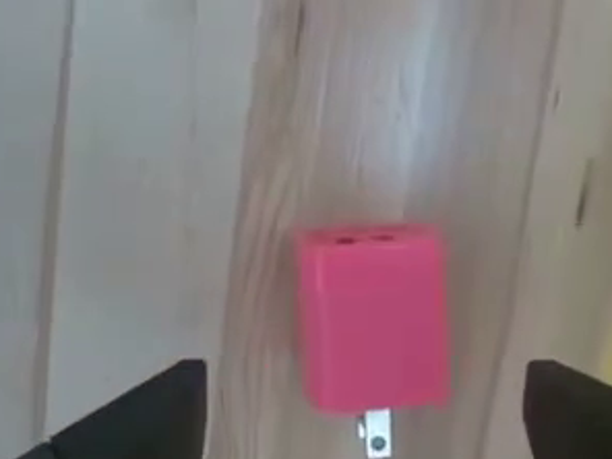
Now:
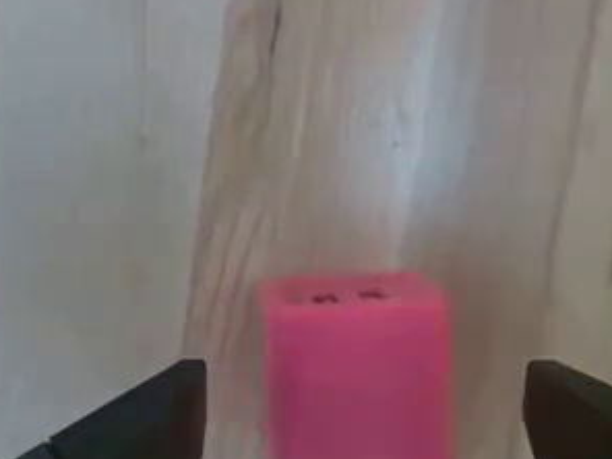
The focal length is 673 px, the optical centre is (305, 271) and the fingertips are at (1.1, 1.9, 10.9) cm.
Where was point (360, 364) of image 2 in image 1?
[376, 289]
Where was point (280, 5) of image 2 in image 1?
[304, 1]
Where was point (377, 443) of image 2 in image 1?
[390, 349]
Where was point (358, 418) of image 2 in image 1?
[375, 331]
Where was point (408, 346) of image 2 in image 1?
[414, 274]
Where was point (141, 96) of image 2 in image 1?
[192, 81]
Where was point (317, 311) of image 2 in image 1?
[339, 250]
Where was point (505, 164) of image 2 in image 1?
[488, 131]
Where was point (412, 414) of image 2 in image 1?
[417, 326]
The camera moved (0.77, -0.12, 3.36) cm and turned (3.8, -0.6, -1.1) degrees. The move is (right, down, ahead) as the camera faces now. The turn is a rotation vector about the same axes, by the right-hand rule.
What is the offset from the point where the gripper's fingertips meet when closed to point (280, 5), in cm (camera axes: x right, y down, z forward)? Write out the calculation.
In image 1: (304, 1)
Lens distortion: small
Without the rotation = (304, 1) rotated by (-3.8, 0.6, 1.1) degrees = (316, 52)
Disparity in y = 52 − 5 = 47 px
Pixels from centre = 52 − 271 = -219 px
Depth = (focal length × move down − pixels from centre × move ahead) ÷ disparity = (673 × (-0.12) − (-219) × 3.36) ÷ 47 = (-80.76 − (-735.84)) ÷ 47 = 655.08 ÷ 47 = 13.9 cm
Right of the camera = (x − centre x) × depth ÷ focal length = (280 − 305) × 13.9 ÷ 673 = -0.5 cm
Down from the camera = (y − centre y) × depth ÷ focal length = (5 − 271) × 13.9 ÷ 673 = -5.5 cm
From the fingertips = (right, down, depth) − fingertips = (-0.5, -5.5, 13.9) − (1.1, 1.9, 10.9) = (-1.6, -7.4, 3.0) cm
Would closing now pinch that exact spot? no
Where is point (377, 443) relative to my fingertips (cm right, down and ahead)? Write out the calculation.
In image 1: (390, 349)
Lens distortion: small
Without the rotation = (390, 349) rotated by (-3.8, 0.6, 1.1) degrees = (396, 397)
Disparity in y = 397 − 443 = -46 px
Pixels from centre = 397 − 271 = 126 px
Depth = (focal length × move down − pixels from centre × move ahead) ÷ disparity = (673 × (-0.12) − 126 × 3.36) ÷ (-46) = (-80.76 − 423.36) ÷ (-46) = -504.12 ÷ (-46) = 11.0 cm
Right of the camera = (x − centre x) × depth ÷ focal length = (377 − 305) × 11.0 ÷ 673 = 1.2 cm
Down from the camera = (y − centre y) × depth ÷ focal length = (443 − 271) × 11.0 ÷ 673 = 2.8 cm
From the fingertips = (right, down, depth) − fingertips = (1.2, 2.8, 11.0) − (1.1, 1.9, 10.9) = (0.1, 0.9, 0.1) cm
Would closing now pinch that exact spot? yes
